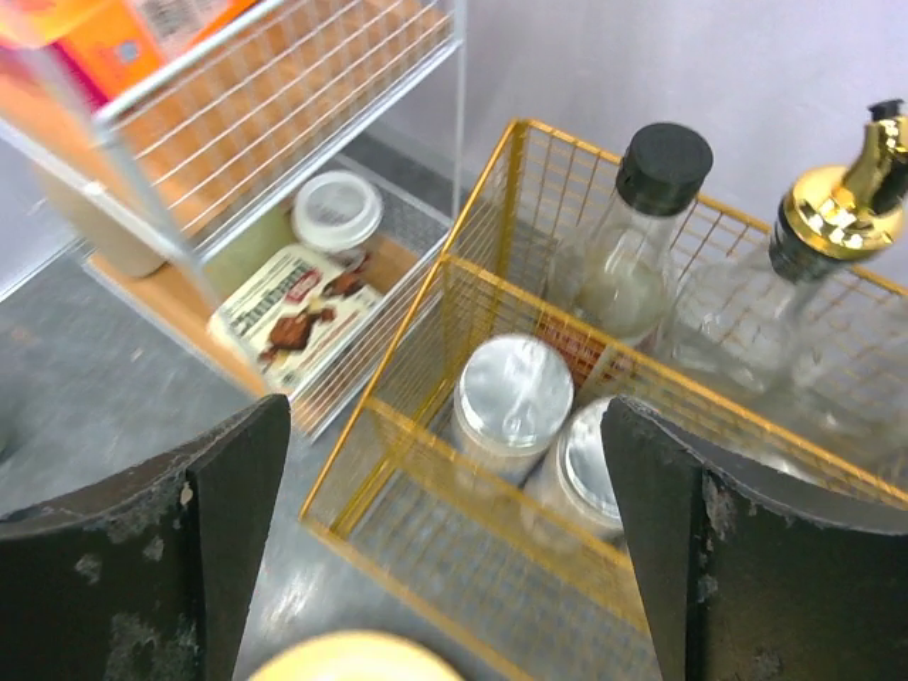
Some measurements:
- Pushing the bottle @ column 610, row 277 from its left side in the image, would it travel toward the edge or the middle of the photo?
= the edge
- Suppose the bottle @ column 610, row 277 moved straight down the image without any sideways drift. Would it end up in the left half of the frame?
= no
